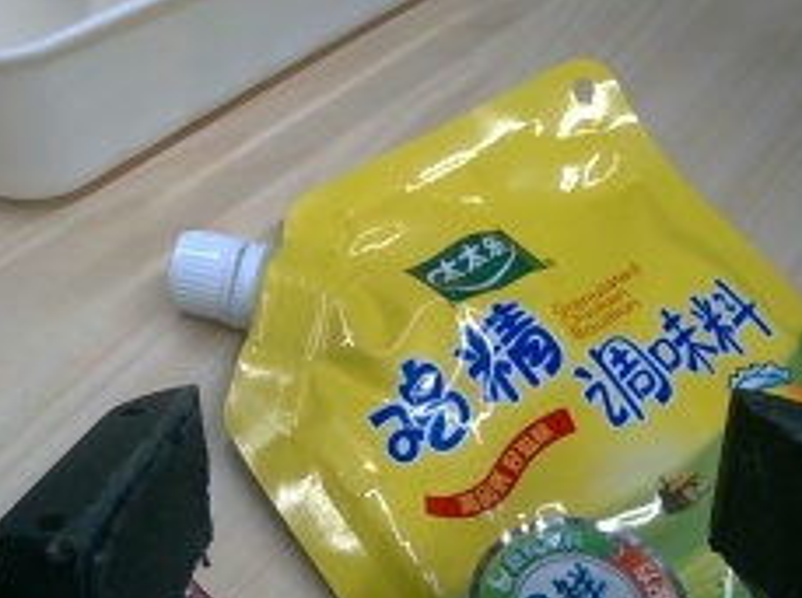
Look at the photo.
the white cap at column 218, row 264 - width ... 2 cm
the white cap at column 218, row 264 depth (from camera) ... 17 cm
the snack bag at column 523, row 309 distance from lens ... 18 cm
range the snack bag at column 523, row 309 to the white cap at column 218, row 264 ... 7 cm
